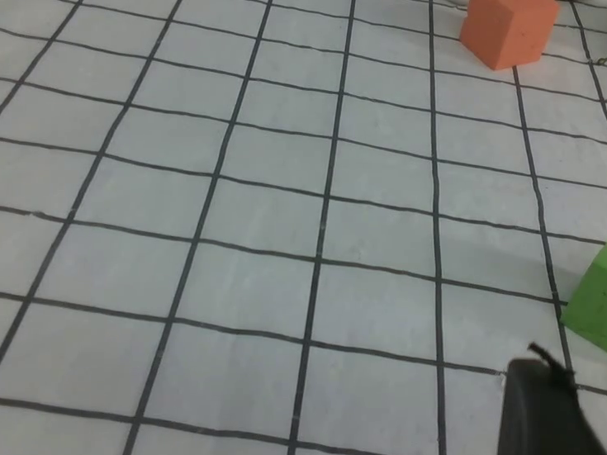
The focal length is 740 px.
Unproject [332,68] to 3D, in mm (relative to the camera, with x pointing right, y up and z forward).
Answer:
(15, 83, 386)

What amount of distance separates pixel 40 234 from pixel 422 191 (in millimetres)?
157

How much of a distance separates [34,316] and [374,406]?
11.6cm

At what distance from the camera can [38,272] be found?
0.264 metres

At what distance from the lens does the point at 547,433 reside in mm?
93

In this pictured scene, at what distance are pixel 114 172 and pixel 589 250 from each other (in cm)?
20.0

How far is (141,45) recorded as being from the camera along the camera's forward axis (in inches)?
14.81

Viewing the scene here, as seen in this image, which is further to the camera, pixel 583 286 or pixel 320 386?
pixel 583 286

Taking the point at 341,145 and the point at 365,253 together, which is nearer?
the point at 365,253

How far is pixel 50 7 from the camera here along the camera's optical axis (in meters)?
0.388

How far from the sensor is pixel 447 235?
30.7 cm

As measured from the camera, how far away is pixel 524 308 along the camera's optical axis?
0.284m

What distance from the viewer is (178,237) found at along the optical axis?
28.5 cm

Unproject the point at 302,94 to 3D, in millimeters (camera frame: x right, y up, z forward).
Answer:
(0, 65, 365)

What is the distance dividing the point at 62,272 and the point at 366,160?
0.460ft

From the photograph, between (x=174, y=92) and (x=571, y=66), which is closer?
(x=174, y=92)

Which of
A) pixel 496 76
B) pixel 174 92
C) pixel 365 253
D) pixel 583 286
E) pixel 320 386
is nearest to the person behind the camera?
pixel 320 386

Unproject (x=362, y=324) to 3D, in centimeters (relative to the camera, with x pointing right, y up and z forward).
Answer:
(2.1, -3.5, 26.7)

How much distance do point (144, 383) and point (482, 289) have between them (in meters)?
0.132

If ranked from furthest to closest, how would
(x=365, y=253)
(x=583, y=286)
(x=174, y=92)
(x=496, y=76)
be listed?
(x=496, y=76) > (x=174, y=92) > (x=365, y=253) > (x=583, y=286)

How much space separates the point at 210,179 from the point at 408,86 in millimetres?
130

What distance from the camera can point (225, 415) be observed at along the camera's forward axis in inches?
9.17

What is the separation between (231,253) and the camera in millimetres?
283
